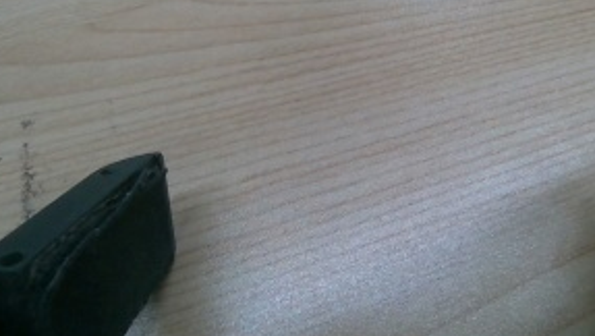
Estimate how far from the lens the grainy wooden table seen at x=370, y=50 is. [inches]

4.8 inches

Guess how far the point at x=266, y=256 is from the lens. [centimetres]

10.3 centimetres

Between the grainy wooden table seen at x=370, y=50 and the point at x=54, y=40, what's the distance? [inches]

3.4 inches

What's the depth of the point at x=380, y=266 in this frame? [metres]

0.100 metres

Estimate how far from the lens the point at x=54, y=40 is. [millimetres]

129 millimetres

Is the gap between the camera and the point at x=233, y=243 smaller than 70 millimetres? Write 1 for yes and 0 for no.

0

